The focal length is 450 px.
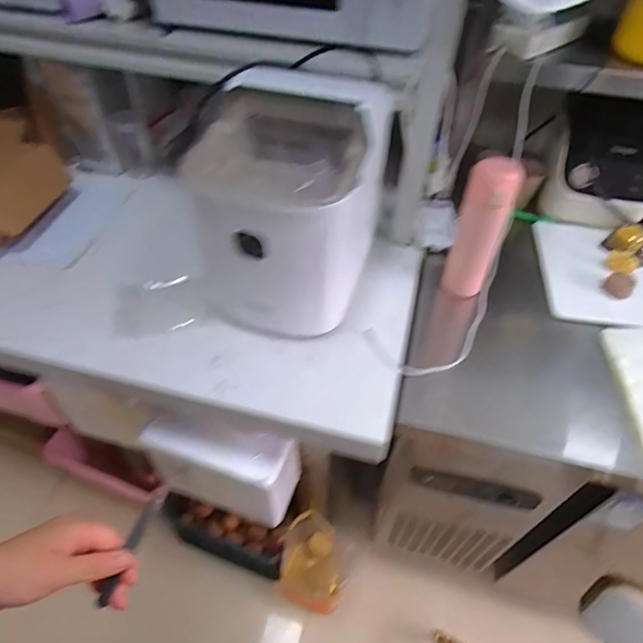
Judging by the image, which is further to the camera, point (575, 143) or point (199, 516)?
point (199, 516)

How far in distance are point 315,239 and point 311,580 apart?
2.901ft

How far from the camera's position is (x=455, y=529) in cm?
87.4

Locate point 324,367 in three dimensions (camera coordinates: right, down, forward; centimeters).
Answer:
(0.4, 6.8, 67.2)

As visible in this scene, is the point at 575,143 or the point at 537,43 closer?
the point at 537,43

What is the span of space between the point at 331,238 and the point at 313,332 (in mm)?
172

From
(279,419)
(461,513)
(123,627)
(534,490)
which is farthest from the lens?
(123,627)

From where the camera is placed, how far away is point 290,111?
64.0cm

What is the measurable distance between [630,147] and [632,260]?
20.4 centimetres

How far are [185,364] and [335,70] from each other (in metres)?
0.481

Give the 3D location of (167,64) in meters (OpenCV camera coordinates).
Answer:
(-0.271, -0.451, 0.798)

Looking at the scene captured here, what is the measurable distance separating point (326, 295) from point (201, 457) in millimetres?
355

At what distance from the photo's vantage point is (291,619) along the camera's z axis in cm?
113.3

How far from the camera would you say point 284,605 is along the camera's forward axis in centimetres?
114.3

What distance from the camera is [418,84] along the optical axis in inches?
26.02

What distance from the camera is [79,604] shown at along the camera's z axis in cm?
105.9

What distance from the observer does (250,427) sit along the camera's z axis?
659 mm

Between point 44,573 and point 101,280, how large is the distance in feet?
1.696

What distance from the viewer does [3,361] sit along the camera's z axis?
0.727 metres

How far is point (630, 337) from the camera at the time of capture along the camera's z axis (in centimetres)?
69.3

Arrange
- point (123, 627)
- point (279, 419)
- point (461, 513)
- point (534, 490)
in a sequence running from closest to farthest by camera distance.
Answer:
point (279, 419) → point (534, 490) → point (461, 513) → point (123, 627)

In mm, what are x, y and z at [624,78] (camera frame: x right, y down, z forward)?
(474, -381, 713)

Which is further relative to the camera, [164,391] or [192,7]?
[192,7]
